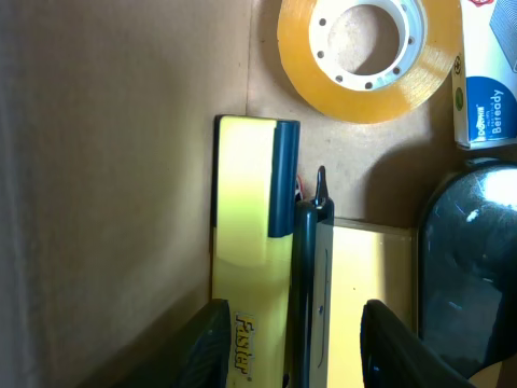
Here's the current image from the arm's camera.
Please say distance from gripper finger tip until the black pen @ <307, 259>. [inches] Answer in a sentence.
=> I estimate 0.8 inches.
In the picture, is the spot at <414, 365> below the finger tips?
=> Yes.
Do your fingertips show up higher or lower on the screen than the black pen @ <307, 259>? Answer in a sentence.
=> The fingertips are lower in the picture.
